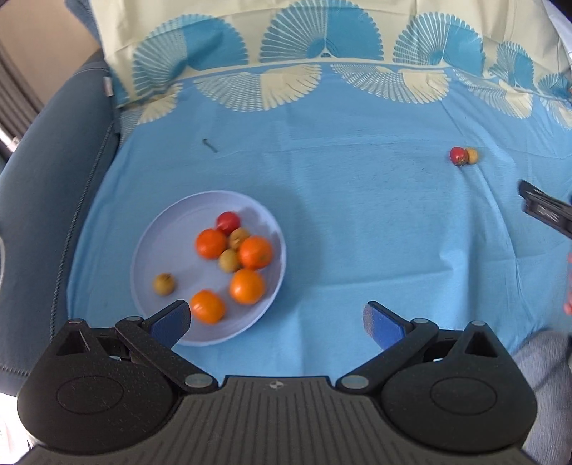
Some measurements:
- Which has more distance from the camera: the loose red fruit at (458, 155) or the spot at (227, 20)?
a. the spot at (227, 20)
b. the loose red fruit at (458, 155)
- a
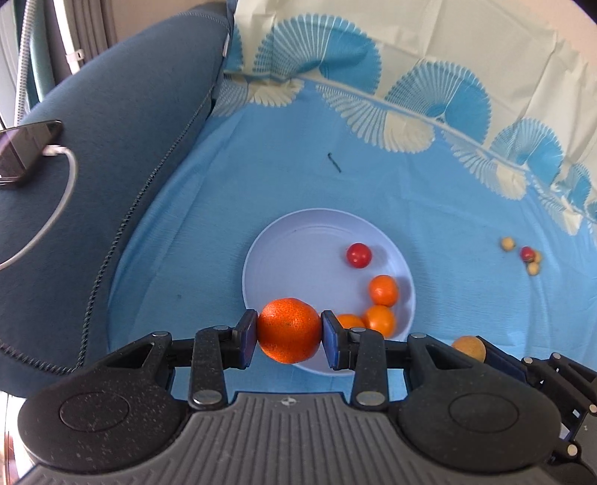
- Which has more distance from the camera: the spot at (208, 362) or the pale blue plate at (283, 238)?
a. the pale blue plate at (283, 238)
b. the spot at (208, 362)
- a
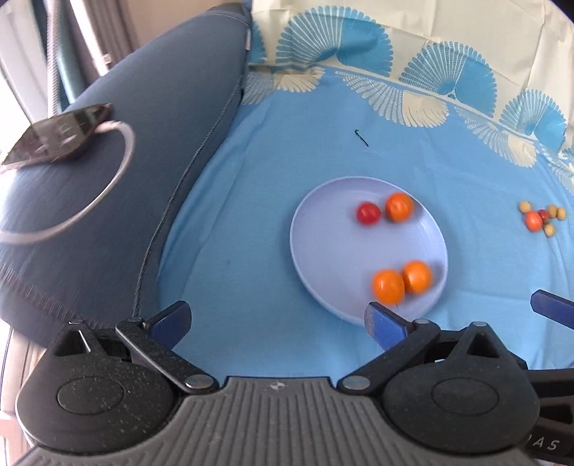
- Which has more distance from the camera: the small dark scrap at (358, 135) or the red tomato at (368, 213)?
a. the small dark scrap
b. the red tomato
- a
